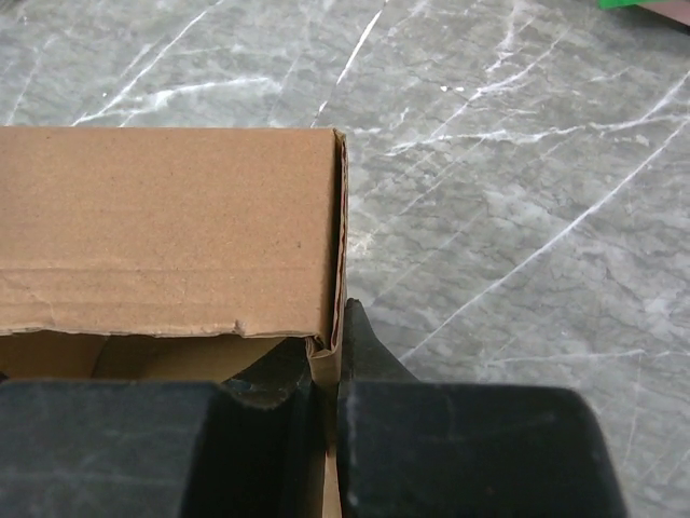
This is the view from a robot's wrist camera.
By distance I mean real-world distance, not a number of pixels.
(1) The point at column 369, row 430 from the point at column 593, row 334, distance? Tell me briefly.
Solution: 27.3 centimetres or so.
(2) Between the point at column 369, row 430 and the point at column 543, row 80, how much farther out is the latter? Tell me briefly.
Solution: By about 25.3 centimetres.
(3) nearer the camera? the point at column 204, row 358 or the point at column 648, row 227
Tell me briefly.
Solution: It's the point at column 204, row 358.
(4) what is distance between the point at column 648, row 227 and the point at column 204, row 358
Tell me briefly.
Solution: 27.2 centimetres
(5) Q: distance between the point at column 543, row 80 and the point at column 63, row 263? Tell me briefly.
Solution: About 30.0 centimetres.
